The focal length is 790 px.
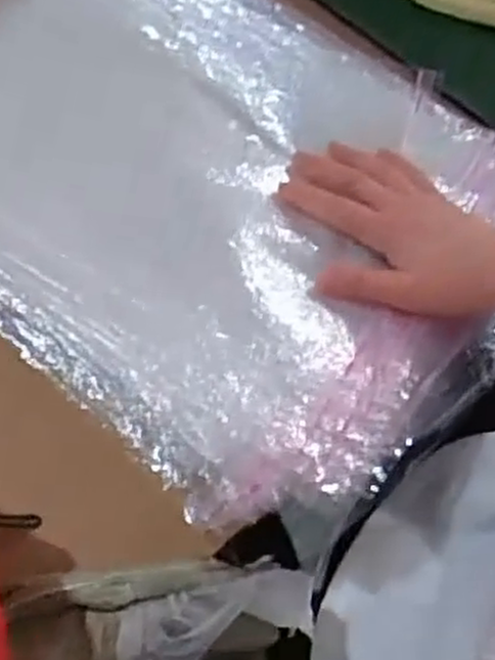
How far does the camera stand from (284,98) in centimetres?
62.7

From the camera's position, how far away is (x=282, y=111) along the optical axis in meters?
0.624

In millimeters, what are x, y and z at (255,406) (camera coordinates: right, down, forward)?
(4, 45, 465)

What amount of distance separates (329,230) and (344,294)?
5.0 cm

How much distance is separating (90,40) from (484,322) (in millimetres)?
363

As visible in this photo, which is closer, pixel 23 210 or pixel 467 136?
pixel 23 210

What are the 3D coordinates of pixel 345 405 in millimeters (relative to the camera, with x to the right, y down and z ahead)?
(58, 45, 479)

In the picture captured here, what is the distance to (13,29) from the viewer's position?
1.972 feet

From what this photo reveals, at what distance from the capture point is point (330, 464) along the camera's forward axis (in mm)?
455

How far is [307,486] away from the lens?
0.450 metres

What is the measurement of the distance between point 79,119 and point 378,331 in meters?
0.263

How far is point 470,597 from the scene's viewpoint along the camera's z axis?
1.988 ft

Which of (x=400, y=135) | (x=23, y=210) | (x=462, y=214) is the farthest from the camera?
(x=400, y=135)

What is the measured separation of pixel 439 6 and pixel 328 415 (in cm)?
47.5

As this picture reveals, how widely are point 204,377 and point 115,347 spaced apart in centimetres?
5.6

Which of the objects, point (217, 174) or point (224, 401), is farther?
point (217, 174)

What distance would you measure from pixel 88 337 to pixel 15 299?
0.173ft

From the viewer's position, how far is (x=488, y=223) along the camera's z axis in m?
0.582

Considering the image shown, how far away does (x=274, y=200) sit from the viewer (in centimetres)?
57.5

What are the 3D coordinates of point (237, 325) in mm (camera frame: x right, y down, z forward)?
(-6, -2, 494)

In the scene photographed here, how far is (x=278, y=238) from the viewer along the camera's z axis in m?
0.548

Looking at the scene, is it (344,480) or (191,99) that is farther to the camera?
(191,99)

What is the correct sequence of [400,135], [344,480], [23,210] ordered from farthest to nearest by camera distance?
[400,135] > [23,210] > [344,480]
